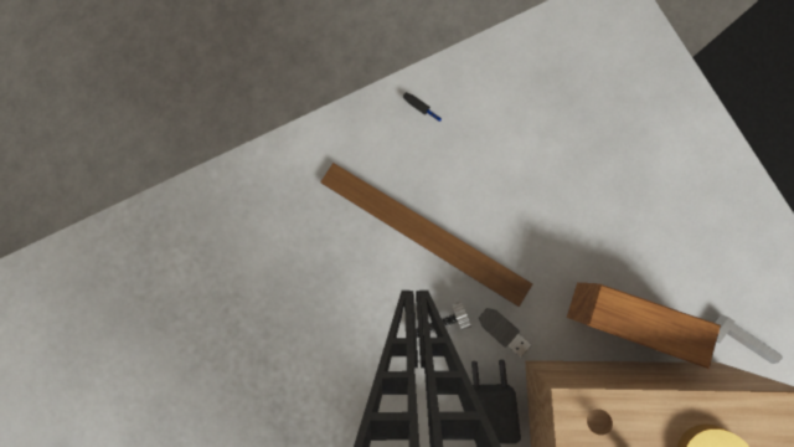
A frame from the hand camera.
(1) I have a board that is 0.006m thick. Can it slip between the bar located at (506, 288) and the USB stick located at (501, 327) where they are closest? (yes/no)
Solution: Yes.
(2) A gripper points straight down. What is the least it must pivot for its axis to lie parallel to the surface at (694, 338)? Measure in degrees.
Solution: 90 degrees.
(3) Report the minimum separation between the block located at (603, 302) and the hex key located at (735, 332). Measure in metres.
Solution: 0.017m.
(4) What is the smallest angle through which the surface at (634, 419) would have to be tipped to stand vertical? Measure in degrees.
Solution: 90 degrees.
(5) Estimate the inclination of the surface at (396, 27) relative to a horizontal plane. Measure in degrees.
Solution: 0 degrees.
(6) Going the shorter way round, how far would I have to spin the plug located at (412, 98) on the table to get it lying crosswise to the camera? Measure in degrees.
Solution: 39 degrees.
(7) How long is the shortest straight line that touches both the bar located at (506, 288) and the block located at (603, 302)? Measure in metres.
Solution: 0.030m.
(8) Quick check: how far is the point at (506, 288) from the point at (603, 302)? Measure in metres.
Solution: 0.062m.
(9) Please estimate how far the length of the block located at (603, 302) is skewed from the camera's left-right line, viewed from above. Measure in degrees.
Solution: 20 degrees.
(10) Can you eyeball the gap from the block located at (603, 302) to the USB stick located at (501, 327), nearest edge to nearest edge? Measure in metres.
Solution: 0.032m.
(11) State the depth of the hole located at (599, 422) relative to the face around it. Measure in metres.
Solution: 0.005m.
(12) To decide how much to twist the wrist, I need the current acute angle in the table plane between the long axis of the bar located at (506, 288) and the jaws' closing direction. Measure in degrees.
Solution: 33 degrees.
